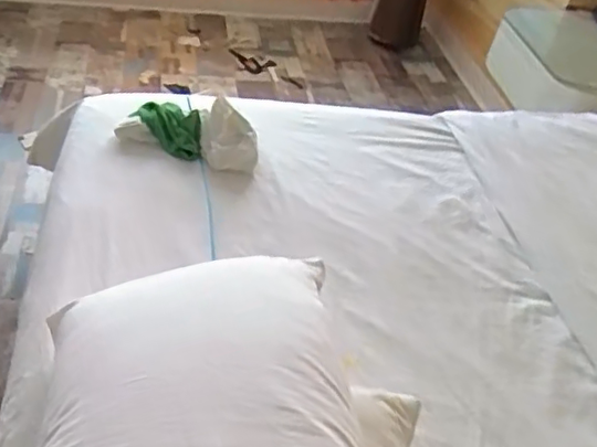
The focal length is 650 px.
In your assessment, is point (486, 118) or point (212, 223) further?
point (486, 118)

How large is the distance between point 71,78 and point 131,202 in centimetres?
128.0

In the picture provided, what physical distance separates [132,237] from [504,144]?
0.929 meters

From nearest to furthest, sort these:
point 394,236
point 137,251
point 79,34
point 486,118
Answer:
point 137,251 → point 394,236 → point 486,118 → point 79,34

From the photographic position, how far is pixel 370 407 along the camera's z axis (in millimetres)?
880

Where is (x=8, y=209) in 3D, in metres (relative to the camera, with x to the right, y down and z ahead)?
(-0.855, -0.046, 1.820)

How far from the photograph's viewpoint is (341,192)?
144.0 cm

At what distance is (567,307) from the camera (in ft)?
4.212

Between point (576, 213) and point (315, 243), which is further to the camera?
point (576, 213)

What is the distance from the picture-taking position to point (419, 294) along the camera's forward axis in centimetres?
124.8

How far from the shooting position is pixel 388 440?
0.864 metres

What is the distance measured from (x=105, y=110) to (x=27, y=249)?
522mm

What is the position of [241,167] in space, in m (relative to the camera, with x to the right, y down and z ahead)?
(-0.127, -0.121, 1.419)

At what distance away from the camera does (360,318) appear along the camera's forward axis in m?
1.151

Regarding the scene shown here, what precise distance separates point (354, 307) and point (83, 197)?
0.581m

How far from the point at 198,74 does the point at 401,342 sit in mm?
1795

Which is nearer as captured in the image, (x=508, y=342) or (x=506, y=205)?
(x=508, y=342)

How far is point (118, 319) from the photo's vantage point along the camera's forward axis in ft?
2.459

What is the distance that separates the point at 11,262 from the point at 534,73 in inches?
67.73

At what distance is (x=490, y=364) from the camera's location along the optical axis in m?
1.154

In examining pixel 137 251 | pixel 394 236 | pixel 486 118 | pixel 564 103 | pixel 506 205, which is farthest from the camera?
pixel 564 103

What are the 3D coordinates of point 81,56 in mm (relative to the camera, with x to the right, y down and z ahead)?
(-836, -644, 2444)

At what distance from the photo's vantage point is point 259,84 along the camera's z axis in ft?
8.627
